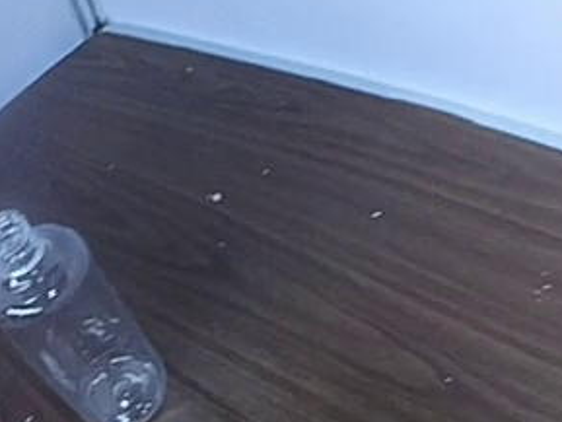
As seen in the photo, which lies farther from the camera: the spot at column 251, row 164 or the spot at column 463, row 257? spot at column 251, row 164
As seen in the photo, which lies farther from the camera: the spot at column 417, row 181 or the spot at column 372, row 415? spot at column 417, row 181
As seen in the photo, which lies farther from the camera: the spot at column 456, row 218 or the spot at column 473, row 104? spot at column 473, row 104
